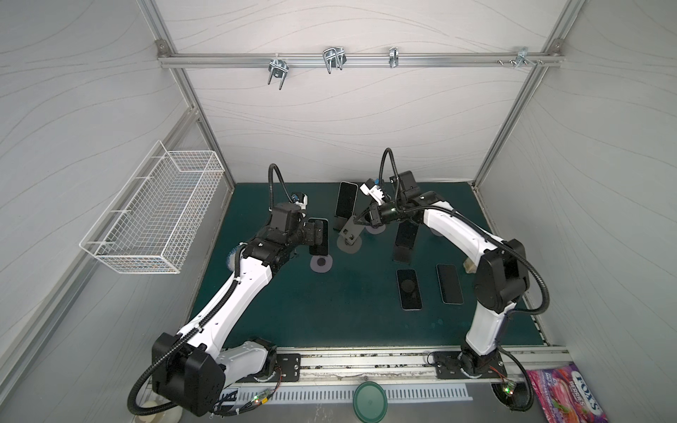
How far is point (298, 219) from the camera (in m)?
0.618
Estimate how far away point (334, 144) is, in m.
1.118
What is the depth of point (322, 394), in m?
0.717
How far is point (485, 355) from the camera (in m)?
0.637
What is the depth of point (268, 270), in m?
0.525
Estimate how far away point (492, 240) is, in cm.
51.6
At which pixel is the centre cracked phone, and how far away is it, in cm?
(409, 293), 90.1 cm
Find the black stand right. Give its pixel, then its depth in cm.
(398, 255), 101.1 cm
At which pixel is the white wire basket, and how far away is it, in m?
(151, 226), 0.692 m
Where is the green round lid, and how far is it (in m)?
(370, 398), 0.620 m
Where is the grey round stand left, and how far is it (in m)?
(320, 263), 0.976 m
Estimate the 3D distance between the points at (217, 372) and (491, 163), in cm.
122.7
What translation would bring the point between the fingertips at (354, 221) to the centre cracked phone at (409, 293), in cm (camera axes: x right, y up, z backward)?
19.5, -25.7, -7.3
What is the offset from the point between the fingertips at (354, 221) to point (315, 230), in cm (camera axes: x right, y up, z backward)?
-11.6, -2.0, 10.1
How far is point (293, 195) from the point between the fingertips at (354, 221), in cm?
23.5
